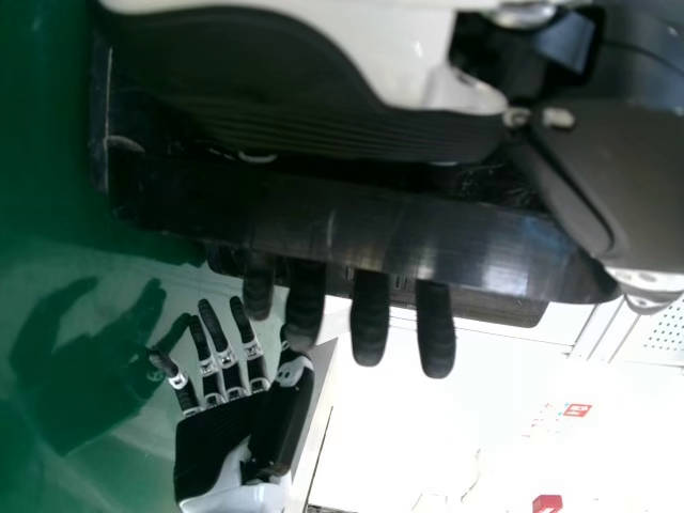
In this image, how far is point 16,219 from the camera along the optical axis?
14.1 centimetres

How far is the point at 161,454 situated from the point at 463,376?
1.912 feet

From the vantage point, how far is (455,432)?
0.832 metres

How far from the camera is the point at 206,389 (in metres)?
0.283

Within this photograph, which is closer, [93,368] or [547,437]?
[93,368]

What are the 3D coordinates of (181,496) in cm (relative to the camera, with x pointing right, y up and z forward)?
(-9.6, -14.3, 19.9)

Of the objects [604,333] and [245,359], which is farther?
[604,333]

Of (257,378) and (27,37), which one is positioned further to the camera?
(257,378)

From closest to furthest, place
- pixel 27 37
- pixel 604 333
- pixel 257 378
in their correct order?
pixel 27 37
pixel 257 378
pixel 604 333

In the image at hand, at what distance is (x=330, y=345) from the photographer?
2.438ft

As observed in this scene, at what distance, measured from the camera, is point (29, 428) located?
0.513 feet

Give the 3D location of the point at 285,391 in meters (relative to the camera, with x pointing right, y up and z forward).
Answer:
(-0.038, -0.086, 0.233)

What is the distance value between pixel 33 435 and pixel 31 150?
14.0 cm

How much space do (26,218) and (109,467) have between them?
180mm

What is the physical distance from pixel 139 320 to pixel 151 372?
49mm

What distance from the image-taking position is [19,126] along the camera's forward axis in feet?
0.432

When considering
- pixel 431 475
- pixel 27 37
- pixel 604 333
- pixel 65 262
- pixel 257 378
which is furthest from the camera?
pixel 431 475

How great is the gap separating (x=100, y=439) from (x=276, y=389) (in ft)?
0.396

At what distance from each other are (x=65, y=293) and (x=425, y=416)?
2.559 ft

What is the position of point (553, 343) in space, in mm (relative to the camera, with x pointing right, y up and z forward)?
(353, -173, 665)

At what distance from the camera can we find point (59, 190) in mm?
163

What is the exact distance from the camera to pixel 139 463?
0.861ft

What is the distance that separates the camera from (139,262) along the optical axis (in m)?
0.240
